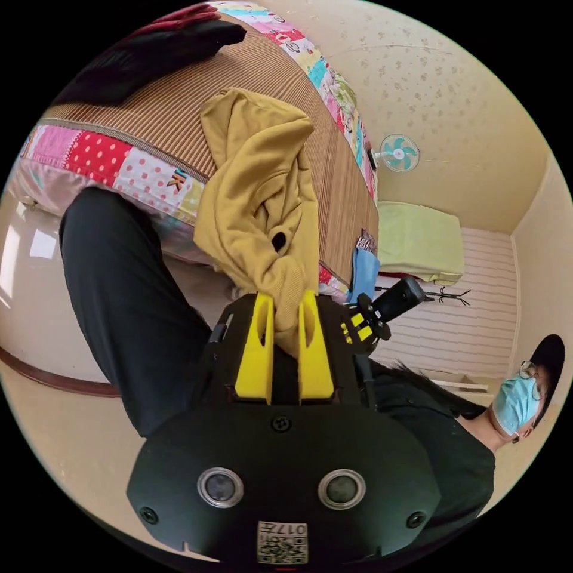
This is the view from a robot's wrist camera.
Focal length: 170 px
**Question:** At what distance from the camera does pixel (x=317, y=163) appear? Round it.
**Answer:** 57 cm, roughly.

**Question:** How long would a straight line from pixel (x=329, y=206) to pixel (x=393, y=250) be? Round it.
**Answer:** Looks like 205 cm.

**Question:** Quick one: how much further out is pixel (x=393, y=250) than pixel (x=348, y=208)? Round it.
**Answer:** Depth difference is 132 cm.

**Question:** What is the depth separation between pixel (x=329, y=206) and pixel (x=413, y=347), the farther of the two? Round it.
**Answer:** Around 154 cm deeper.

